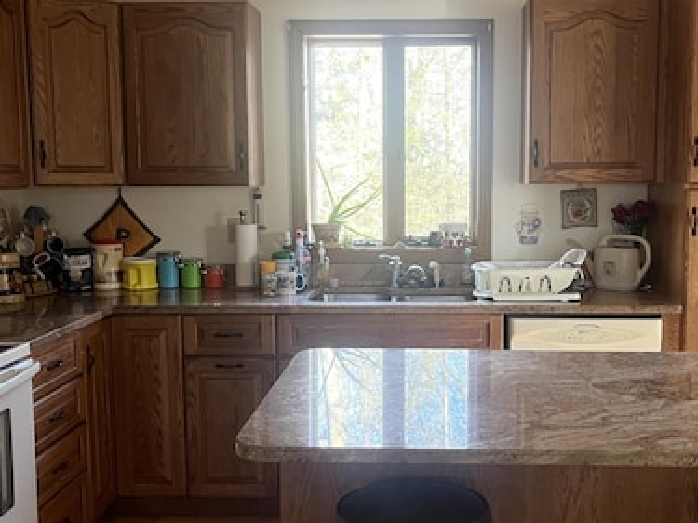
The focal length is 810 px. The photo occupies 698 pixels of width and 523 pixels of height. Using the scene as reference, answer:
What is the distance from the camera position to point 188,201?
3.90m

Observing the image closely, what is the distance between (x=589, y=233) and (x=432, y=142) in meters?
0.85

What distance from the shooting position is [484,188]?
3.78 m

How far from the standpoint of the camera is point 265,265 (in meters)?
3.62

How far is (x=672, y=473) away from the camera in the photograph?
5.82 ft

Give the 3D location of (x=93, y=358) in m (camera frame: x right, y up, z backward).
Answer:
(-0.98, -0.37, -3.18)

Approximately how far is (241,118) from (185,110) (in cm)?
24

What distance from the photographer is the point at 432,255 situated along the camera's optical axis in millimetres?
3810

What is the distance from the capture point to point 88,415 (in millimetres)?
3142

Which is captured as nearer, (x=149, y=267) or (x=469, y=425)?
(x=469, y=425)

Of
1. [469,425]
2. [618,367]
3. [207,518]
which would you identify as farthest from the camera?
[207,518]

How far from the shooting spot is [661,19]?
3.32 metres

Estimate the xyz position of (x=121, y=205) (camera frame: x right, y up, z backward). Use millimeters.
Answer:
(-1074, 265, -3904)

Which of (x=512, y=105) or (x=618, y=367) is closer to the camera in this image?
(x=618, y=367)

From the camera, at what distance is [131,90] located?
3541 millimetres

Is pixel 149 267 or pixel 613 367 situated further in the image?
pixel 149 267

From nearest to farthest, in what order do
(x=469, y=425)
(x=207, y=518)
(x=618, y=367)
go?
(x=469, y=425), (x=618, y=367), (x=207, y=518)

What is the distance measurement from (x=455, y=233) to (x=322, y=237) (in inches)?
24.7

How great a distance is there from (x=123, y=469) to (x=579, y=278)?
207cm

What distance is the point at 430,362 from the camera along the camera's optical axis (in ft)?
7.36

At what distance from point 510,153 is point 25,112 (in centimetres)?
212

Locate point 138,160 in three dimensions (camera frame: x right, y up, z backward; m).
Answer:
(-0.91, 0.44, -3.58)

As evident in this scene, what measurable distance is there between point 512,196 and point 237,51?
1405 mm
